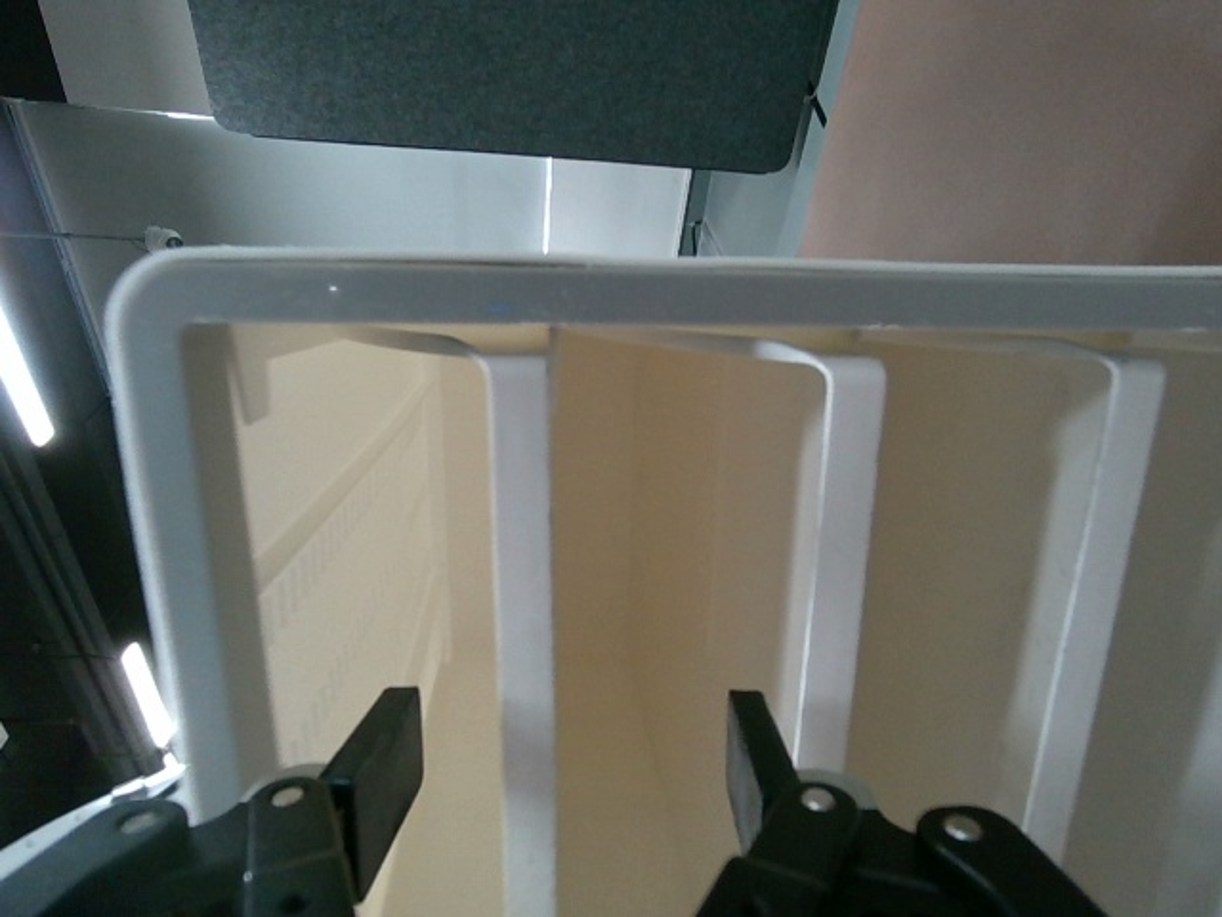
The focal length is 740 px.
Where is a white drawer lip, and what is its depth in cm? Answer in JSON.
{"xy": [522, 572], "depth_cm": 15.1}
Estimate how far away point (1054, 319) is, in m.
0.14
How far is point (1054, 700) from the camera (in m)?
0.18
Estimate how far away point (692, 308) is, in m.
0.14
